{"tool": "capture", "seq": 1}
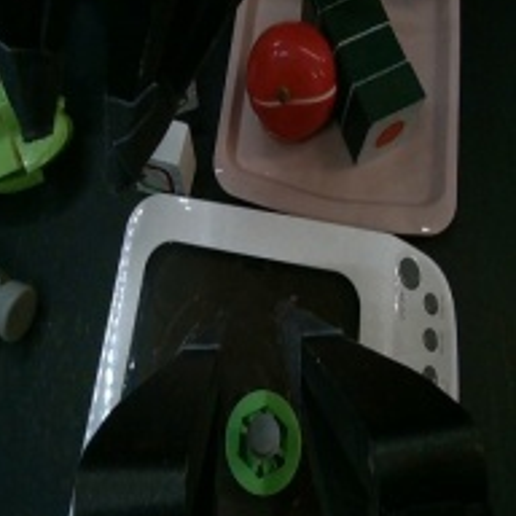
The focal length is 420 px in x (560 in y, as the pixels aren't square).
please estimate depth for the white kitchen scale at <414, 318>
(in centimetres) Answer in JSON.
{"result_cm": 22.0}
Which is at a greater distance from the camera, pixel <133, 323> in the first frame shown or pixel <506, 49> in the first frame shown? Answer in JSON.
{"result": "pixel <506, 49> in the first frame shown"}
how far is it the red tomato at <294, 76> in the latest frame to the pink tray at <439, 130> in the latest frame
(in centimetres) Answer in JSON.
{"result_cm": 10.3}
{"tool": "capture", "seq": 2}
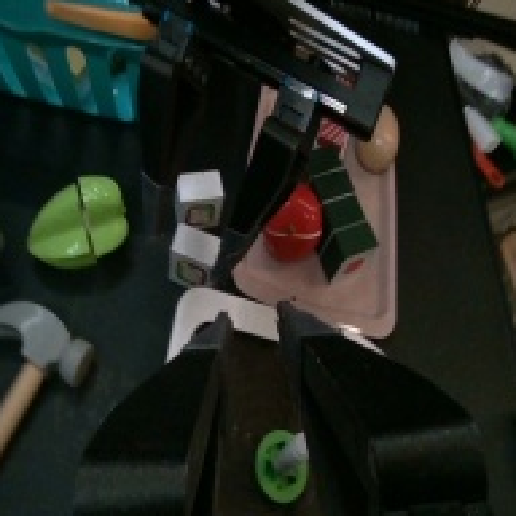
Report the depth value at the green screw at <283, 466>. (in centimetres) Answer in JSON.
{"result_cm": 25.6}
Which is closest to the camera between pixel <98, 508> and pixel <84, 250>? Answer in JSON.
{"result": "pixel <98, 508>"}
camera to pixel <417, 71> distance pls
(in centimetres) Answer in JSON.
{"result_cm": 52.7}
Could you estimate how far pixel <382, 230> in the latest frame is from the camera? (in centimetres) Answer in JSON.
{"result_cm": 41.6}
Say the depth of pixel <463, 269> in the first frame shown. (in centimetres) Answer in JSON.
{"result_cm": 25.2}
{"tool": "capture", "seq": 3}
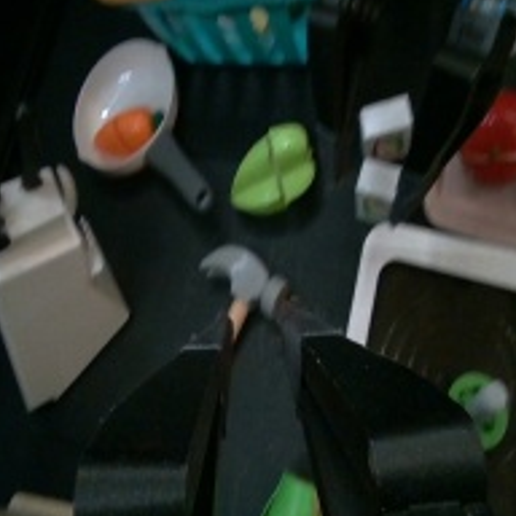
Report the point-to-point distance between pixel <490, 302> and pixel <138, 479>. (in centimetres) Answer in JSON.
{"result_cm": 27.7}
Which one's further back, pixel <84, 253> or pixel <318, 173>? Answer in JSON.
{"result": "pixel <318, 173>"}
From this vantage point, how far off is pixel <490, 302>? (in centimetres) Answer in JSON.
{"result_cm": 28.4}
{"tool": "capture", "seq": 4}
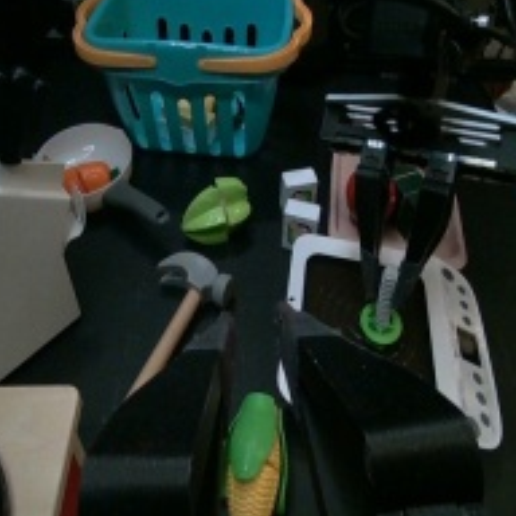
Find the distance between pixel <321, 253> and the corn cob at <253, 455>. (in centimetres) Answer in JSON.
{"result_cm": 18.0}
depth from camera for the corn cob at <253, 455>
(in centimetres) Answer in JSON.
{"result_cm": 28.4}
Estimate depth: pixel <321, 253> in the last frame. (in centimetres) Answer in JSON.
{"result_cm": 41.7}
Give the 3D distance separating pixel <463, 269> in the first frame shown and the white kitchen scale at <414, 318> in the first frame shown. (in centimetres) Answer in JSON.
{"result_cm": 5.5}
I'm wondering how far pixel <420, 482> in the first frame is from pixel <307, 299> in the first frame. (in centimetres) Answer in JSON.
{"result_cm": 14.8}
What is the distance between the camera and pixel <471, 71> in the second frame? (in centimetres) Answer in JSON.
{"result_cm": 82.2}
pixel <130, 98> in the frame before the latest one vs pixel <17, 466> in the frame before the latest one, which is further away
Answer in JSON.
{"result": "pixel <130, 98> in the frame before the latest one"}
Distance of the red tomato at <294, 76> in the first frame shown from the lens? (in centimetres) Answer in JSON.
{"result_cm": 24.1}
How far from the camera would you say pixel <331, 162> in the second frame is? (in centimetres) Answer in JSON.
{"result_cm": 38.8}
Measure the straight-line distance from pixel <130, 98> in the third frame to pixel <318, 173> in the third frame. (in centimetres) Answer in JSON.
{"result_cm": 22.8}
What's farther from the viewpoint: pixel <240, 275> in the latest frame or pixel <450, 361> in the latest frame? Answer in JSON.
{"result": "pixel <240, 275> in the latest frame"}
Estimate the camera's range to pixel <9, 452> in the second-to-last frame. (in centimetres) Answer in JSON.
{"result_cm": 38.7}
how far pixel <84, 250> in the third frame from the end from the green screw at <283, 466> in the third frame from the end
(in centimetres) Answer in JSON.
{"result_cm": 18.7}
